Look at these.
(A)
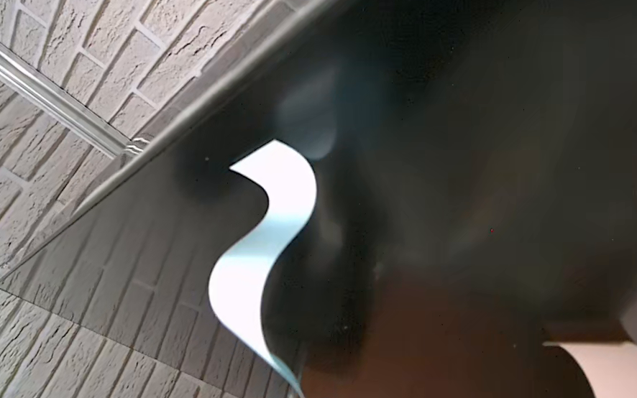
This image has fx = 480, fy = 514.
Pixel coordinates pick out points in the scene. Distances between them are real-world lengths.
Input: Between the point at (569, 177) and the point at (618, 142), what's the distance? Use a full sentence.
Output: distance from the point at (569, 177) to the point at (618, 142) is roughly 0.010 meters
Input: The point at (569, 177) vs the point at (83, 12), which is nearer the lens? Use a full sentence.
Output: Of the point at (569, 177) and the point at (83, 12), the one in front from the camera's view is the point at (569, 177).
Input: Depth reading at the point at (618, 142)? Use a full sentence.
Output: The camera sees the point at (618, 142) at a depth of 0.066 meters.
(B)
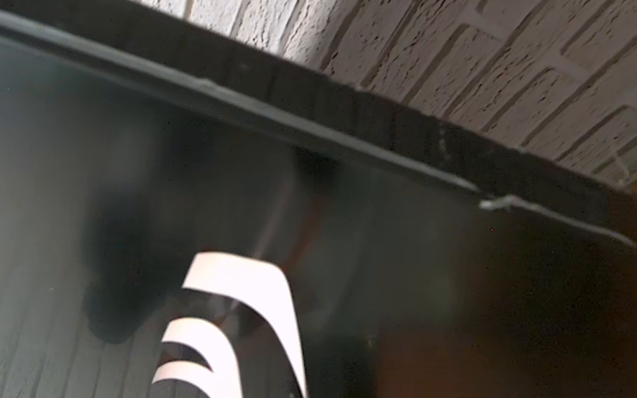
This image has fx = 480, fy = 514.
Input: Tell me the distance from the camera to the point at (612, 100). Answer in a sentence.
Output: The distance from the camera to the point at (612, 100) comes out to 0.452 meters.
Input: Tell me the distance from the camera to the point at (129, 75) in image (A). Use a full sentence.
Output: In camera coordinates, the point at (129, 75) in image (A) has a depth of 0.692 meters.
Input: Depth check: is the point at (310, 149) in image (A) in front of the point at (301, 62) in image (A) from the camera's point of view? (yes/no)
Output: no
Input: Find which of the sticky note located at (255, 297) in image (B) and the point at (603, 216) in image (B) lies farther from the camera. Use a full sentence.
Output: Of the two, the sticky note located at (255, 297) in image (B) and the point at (603, 216) in image (B), the farther is the sticky note located at (255, 297) in image (B).
